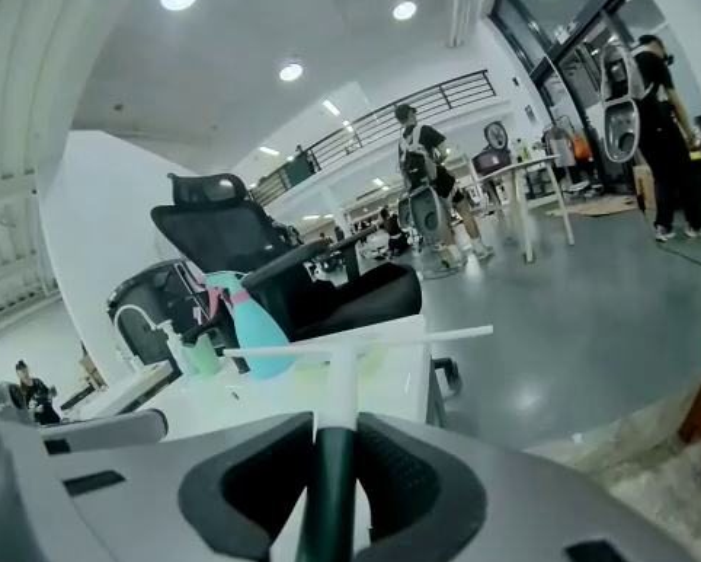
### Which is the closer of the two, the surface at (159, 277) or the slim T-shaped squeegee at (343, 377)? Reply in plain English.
Looks like the slim T-shaped squeegee at (343, 377).

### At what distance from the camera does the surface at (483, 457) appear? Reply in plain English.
Looks like 53 mm.

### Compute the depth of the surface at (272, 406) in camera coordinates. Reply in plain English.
I'd estimate 249 mm.

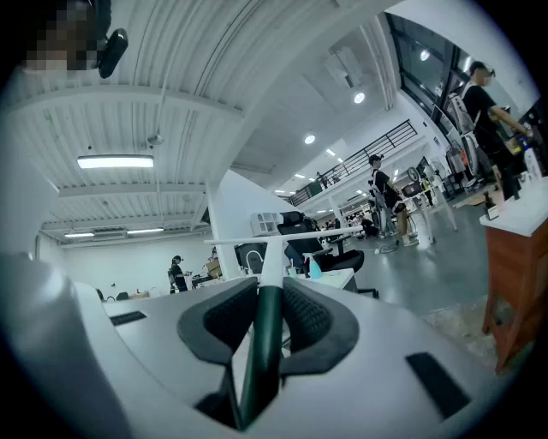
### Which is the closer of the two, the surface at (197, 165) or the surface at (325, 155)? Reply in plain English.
Looks like the surface at (197, 165).

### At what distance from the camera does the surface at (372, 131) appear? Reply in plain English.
Looks like 4178 mm.

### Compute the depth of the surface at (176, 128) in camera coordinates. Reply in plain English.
I'd estimate 1332 mm.

